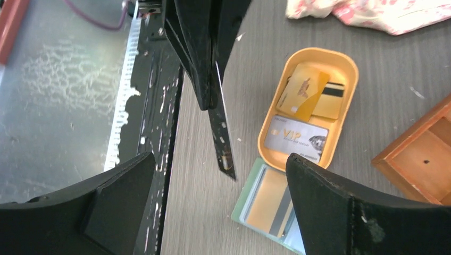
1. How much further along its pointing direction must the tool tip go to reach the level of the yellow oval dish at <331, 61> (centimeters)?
22.1 centimeters.
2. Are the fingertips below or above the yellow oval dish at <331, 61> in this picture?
In the picture, the fingertips are below the yellow oval dish at <331, 61>.
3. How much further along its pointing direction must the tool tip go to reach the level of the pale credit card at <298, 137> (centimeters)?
13.5 centimeters.
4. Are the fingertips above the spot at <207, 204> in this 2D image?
Yes.
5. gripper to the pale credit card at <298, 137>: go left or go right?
The pale credit card at <298, 137>? right.
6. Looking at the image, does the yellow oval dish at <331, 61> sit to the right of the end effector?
Yes
